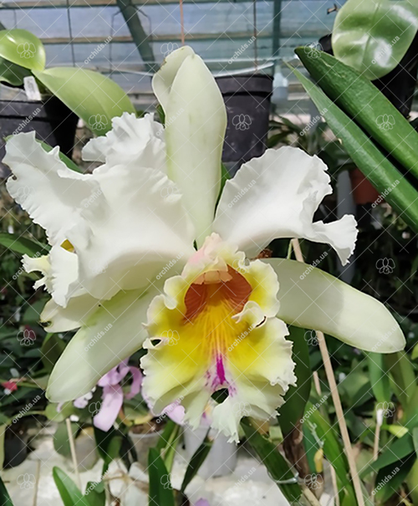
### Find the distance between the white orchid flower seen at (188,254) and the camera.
27.5 cm

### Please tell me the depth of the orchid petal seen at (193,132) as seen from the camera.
27.5 cm

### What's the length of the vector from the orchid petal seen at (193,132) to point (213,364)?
9.1 cm

